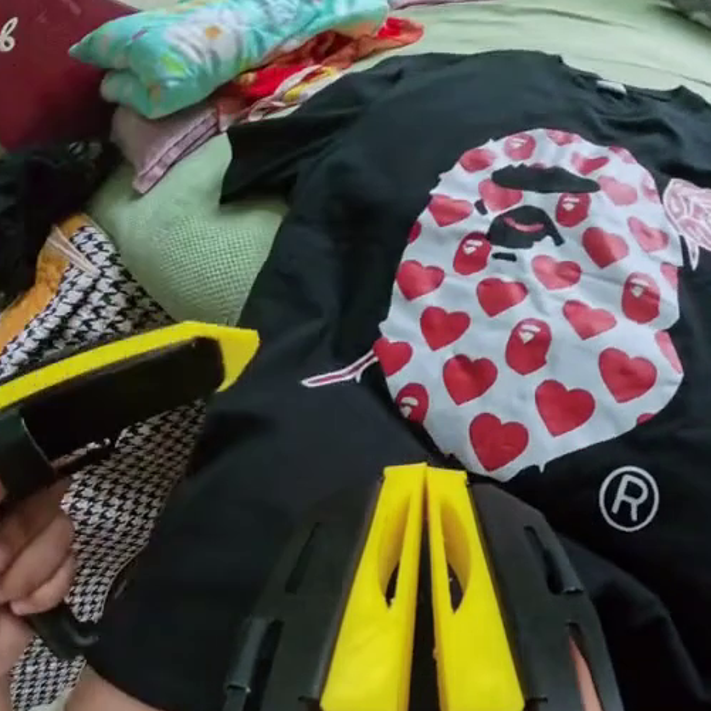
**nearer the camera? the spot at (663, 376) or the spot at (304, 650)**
spot at (304, 650)

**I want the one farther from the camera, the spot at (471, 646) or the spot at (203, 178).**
spot at (203, 178)

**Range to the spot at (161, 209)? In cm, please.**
53.7

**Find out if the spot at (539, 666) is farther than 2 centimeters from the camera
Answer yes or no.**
Yes

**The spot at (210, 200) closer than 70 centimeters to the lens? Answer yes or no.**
Yes

